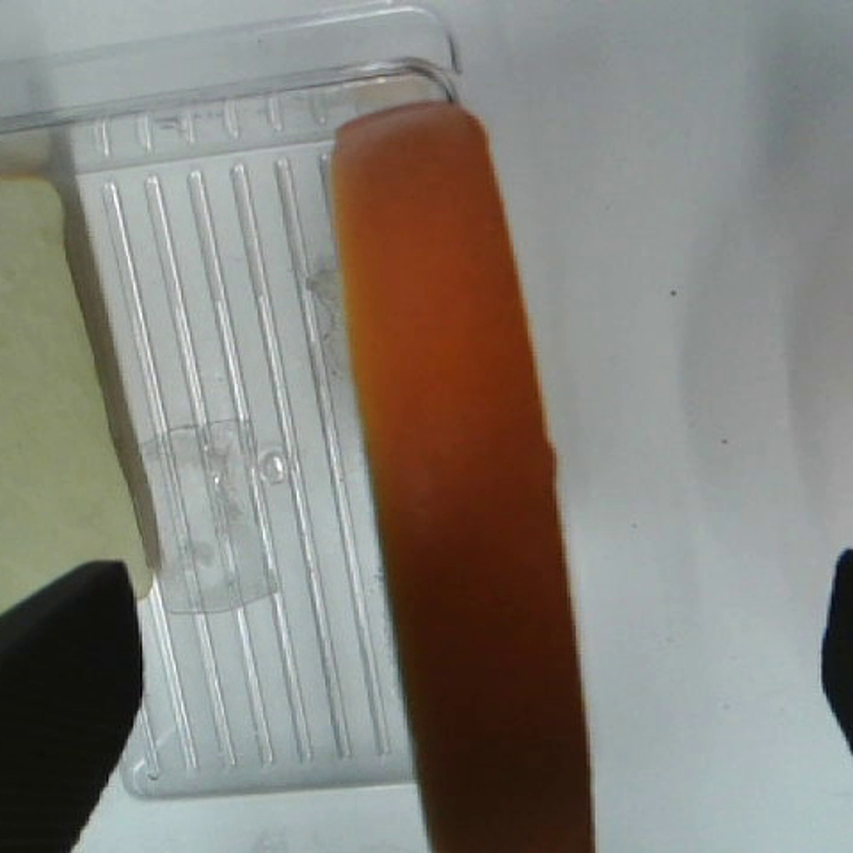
* **the cheese slice @ (20, 484) forward offset from the fingertips along the gripper's axis:** 0.069 m
* **the cheese slice @ (20, 484) offset left or right of the gripper:** Left by 0.098 m
